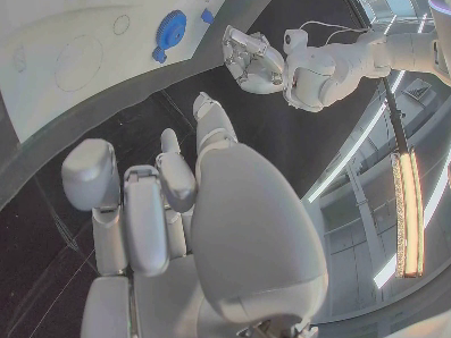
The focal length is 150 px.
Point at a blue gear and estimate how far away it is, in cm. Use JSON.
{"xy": [172, 31], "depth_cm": 20.8}
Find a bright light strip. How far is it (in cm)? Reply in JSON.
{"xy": [336, 170], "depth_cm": 183.2}
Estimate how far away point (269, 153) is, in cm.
110.4
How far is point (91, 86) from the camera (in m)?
0.16
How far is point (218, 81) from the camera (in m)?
0.95
